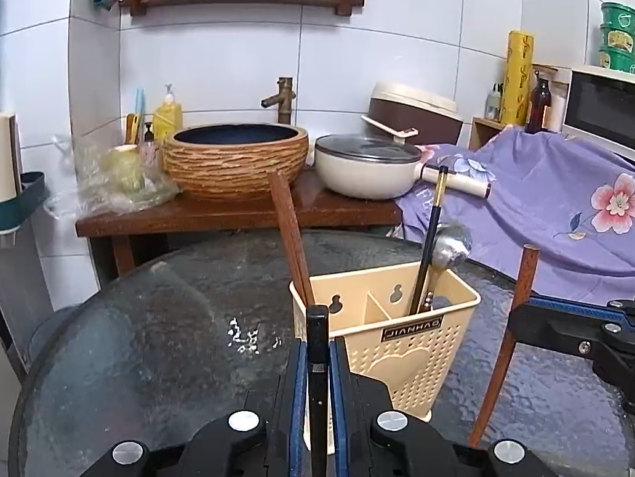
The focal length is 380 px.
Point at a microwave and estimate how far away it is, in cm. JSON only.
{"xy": [605, 115], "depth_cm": 81.1}
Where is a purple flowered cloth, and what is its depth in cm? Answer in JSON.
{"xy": [609, 232], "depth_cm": 71.5}
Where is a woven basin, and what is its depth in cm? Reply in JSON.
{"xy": [216, 163], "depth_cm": 80.0}
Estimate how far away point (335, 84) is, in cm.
117.7
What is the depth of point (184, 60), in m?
1.036
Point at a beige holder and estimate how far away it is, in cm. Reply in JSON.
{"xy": [407, 352], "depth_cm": 27.7}
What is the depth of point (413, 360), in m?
0.286
